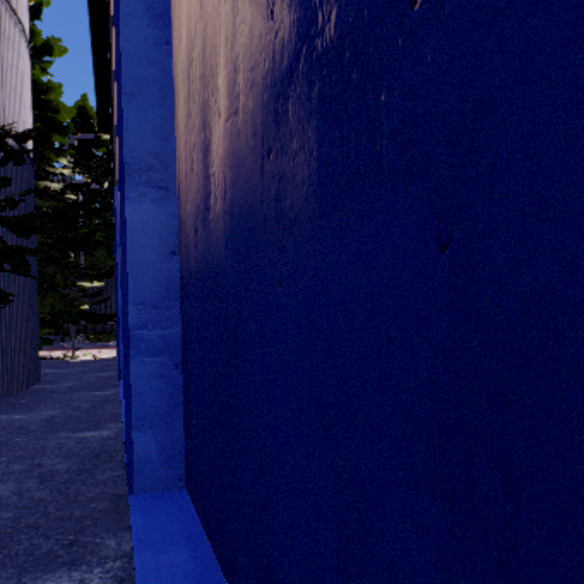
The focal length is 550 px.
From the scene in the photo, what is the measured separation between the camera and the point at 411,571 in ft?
3.63

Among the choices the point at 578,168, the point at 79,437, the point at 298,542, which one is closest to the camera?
the point at 578,168

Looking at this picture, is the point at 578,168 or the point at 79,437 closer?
the point at 578,168

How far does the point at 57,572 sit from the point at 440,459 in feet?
10.9

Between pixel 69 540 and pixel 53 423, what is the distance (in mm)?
5108

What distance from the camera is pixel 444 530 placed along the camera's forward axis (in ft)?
3.27

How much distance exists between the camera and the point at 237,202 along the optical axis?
8.73 feet

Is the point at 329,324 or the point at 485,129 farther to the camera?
the point at 329,324

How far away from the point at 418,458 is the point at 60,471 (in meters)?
5.64

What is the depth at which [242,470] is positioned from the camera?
264 cm

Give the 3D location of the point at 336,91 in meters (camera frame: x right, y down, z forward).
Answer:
(0.12, -0.52, 1.49)

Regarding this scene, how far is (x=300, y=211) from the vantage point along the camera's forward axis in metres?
1.77

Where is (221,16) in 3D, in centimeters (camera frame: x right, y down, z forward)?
(-36, -141, 295)

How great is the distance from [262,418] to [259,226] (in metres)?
0.79

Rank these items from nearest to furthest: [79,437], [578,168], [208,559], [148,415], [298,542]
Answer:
[578,168], [298,542], [208,559], [148,415], [79,437]

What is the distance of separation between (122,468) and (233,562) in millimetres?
3351

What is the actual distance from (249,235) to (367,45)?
48.4 inches

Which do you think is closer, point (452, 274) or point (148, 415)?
point (452, 274)

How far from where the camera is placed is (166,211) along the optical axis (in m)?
5.01

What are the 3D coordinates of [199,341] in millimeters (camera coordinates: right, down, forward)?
(-662, 370, 3915)

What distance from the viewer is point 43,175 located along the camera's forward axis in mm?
21647

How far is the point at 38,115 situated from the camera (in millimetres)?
20527

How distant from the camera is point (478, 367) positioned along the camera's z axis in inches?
35.7
